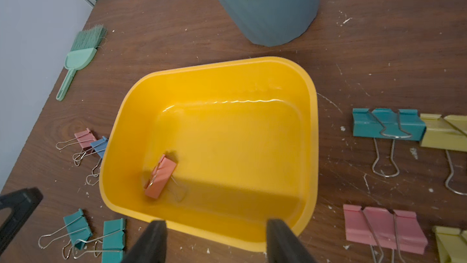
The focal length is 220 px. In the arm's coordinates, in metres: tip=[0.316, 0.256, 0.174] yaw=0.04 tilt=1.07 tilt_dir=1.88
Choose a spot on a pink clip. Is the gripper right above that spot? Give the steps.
Pink clip: pixel (412, 238)
Going straight down, the gripper lands at: (260, 241)
Error right in the image ≈ 0.103 m
Error up in the image ≈ 0.002 m
Image right, in the arm's axes = (cos(yaw), sin(yaw)) = (cos(0.04), sin(0.04)) = (0.999, 0.040)
Image up, in the arm's axes = (-sin(yaw), cos(yaw)) = (-0.040, 0.999)
Move = error right × image right + error up × image up = 0.103 × (0.999, 0.040) + 0.002 × (-0.040, 0.999) = (0.103, 0.006) m
Target = tip + move = (0.316, 0.256) + (0.103, 0.006) = (0.419, 0.262) m
Distance to move = √(0.103² + 0.006²) = 0.103 m
Lined up (within 0.02 m)? 0.103 ≥ 0.02, so no
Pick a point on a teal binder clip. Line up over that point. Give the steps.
Teal binder clip: pixel (378, 124)
Going straight down, the gripper lands at: (260, 241)
Error right in the image ≈ 0.111 m
Error up in the image ≈ 0.089 m
Image right, in the arm's axes = (cos(yaw), sin(yaw)) = (cos(0.04), sin(0.04)) = (0.999, 0.040)
Image up, in the arm's axes = (-sin(yaw), cos(yaw)) = (-0.040, 0.999)
Move = error right × image right + error up × image up = 0.111 × (0.999, 0.040) + 0.089 × (-0.040, 0.999) = (0.107, 0.093) m
Target = tip + move = (0.316, 0.256) + (0.107, 0.093) = (0.423, 0.349) m
Distance to move = √(0.107² + 0.093²) = 0.142 m
Lined up before the move (within 0.02 m)? 0.142 ≥ 0.02, so no
